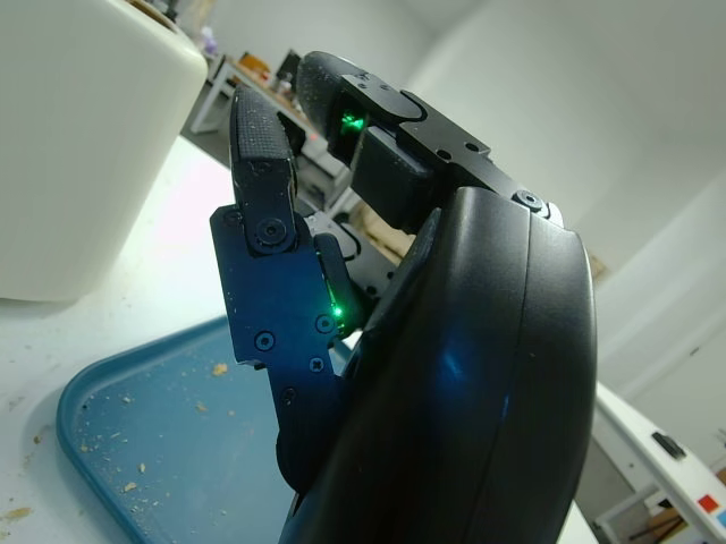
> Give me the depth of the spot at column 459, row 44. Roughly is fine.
It's roughly 2.6 m from the lens.
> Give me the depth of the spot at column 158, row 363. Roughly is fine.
It's roughly 0.2 m from the lens.
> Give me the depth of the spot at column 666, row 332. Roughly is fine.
It's roughly 2.6 m from the lens.
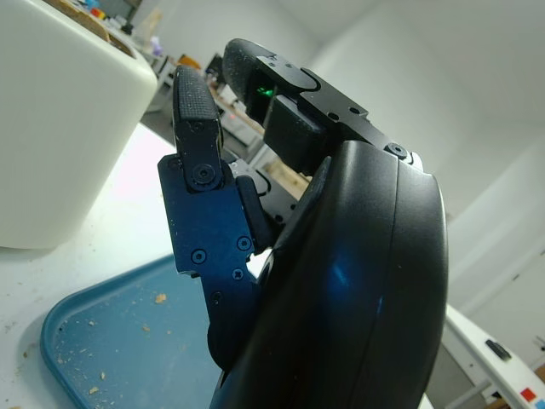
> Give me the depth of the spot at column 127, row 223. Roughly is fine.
It's roughly 0.3 m from the lens.
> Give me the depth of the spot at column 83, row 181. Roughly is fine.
It's roughly 0.2 m from the lens.
